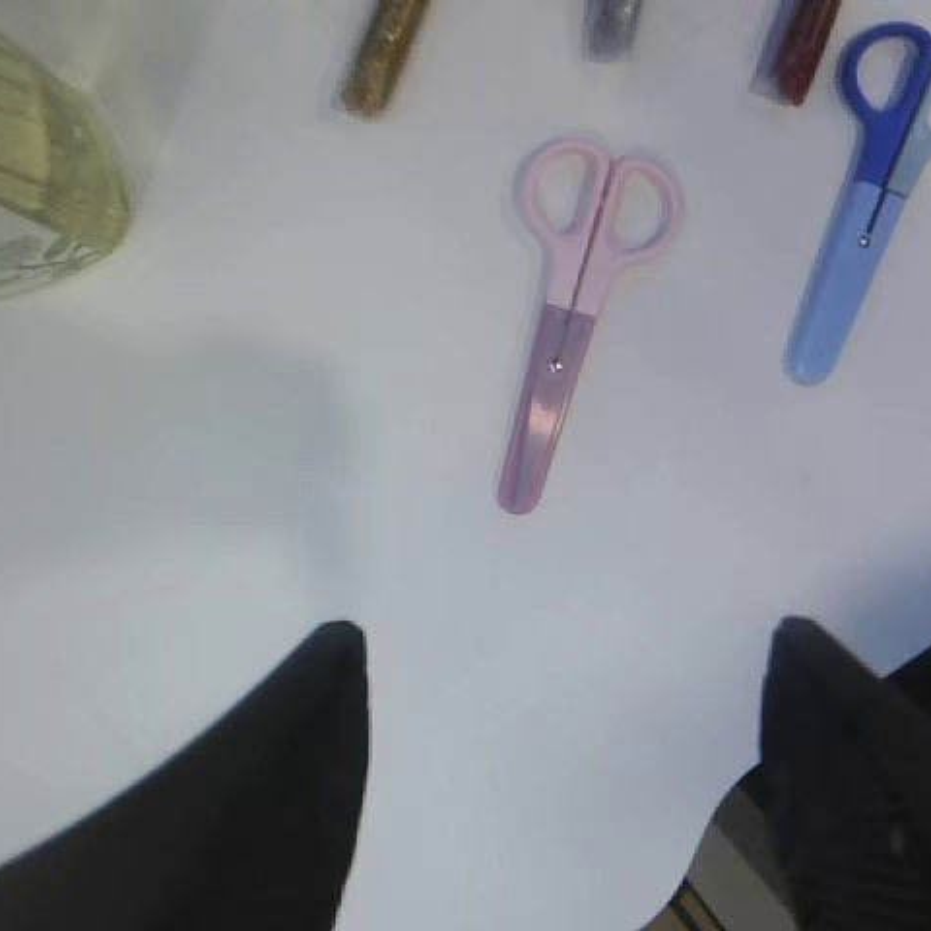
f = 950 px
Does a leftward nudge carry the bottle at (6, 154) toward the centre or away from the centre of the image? away from the centre
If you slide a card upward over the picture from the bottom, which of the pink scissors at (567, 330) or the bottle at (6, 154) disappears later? the bottle
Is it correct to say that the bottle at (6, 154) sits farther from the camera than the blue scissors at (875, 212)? no
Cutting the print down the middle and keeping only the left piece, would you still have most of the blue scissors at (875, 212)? no
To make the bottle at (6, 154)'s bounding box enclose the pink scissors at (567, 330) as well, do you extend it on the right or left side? right
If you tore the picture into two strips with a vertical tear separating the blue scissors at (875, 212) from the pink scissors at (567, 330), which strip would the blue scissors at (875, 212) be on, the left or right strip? right
